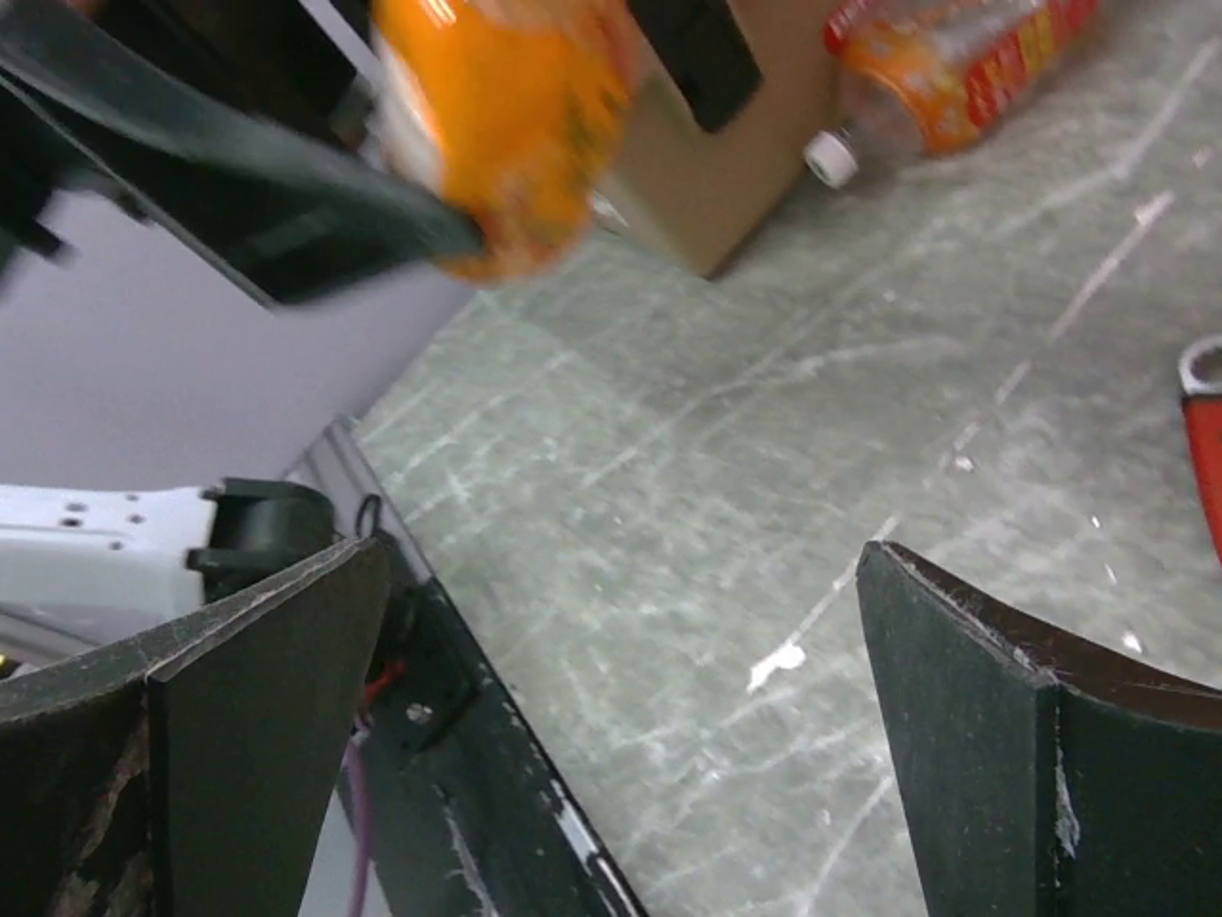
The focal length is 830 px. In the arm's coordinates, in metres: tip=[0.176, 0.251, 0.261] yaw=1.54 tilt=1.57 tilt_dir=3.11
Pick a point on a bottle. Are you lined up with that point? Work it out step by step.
Bottle: pixel (506, 96)
Spot straight below the gripper: (1003, 863)
Gap right in the picture ≈ -0.007 m
Gap up in the picture ≈ 0.108 m
Picture right, in the arm's axes = (cos(yaw), sin(yaw)) = (cos(1.54), sin(1.54)) = (0.031, 1.000)
Picture up, in the arm's axes = (-sin(yaw), cos(yaw)) = (-1.000, 0.031)
Move = gap right * picture right + gap up * picture up = -0.007 * (0.031, 1.000) + 0.108 * (-1.000, 0.031) = (-0.108, -0.004) m
Goal = tip + move = (0.176, 0.251) + (-0.108, -0.004) = (0.068, 0.247) m
Length of the move = sqrt((-0.108)^2 + (-0.004)^2) = 0.108 m
Lined up (within 0.02 m)? 0.108 >= 0.02, so no
